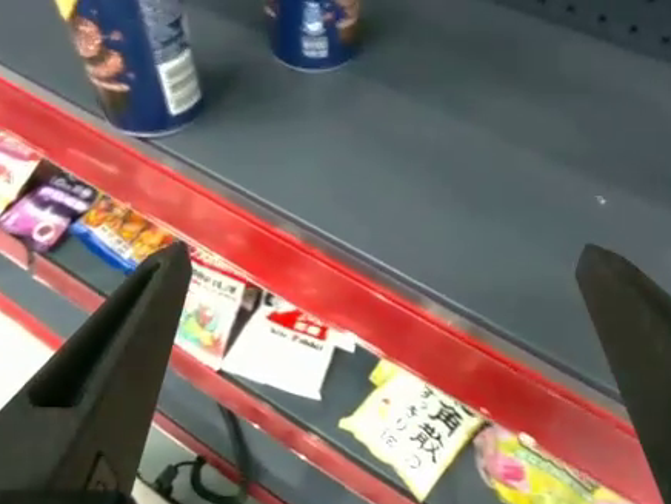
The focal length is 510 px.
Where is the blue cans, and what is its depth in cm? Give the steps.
Pixel: (137, 62)
Opposite edges: (87, 73), (190, 47)
Span in the image = √((190 − 87)² + (73 − 47)²) = 106 px
True span ≈ 5.8 cm
Depth = focal length × true span ÷ span in the image = 510 × 5.8 ÷ 106 = 27.9 cm
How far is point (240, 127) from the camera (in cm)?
32.6
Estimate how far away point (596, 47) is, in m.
0.39
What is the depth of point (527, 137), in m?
0.33
